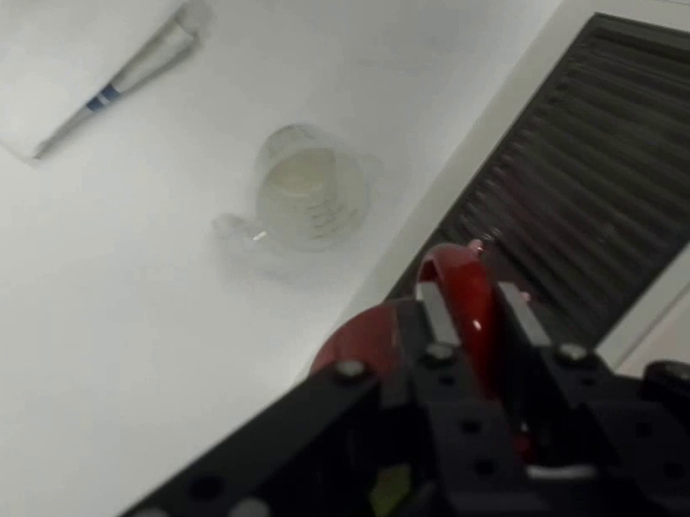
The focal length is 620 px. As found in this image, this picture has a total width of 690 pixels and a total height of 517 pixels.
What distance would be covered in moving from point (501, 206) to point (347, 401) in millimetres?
378

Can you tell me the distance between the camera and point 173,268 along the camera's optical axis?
53.6 centimetres

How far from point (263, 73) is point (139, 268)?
0.195 meters

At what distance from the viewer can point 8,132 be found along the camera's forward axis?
43.9 centimetres

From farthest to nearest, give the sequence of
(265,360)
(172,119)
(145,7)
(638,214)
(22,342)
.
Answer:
(265,360), (22,342), (172,119), (145,7), (638,214)

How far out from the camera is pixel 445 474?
8.7 centimetres

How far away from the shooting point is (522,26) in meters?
0.497

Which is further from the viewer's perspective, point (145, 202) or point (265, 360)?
point (265, 360)

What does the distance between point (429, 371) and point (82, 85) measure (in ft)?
1.295

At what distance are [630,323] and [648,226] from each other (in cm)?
5.7

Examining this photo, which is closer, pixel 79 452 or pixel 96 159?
pixel 96 159

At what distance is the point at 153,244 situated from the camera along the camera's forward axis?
521 millimetres

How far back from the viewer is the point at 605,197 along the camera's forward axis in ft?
1.233

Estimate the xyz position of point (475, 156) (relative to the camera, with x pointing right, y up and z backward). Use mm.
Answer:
(108, 85, -514)

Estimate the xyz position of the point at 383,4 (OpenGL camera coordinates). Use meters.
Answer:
(0.029, 0.190, -0.467)

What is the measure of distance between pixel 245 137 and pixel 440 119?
6.37 inches

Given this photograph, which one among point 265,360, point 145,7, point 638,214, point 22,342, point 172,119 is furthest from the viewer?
point 265,360

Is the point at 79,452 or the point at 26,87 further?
the point at 79,452

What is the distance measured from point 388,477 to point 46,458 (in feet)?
1.944

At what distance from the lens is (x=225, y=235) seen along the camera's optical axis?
0.531 m

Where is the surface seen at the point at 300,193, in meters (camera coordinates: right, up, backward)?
(-0.038, 0.055, -0.524)

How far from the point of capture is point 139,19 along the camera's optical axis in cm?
43.1

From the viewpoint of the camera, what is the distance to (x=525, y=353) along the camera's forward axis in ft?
0.446
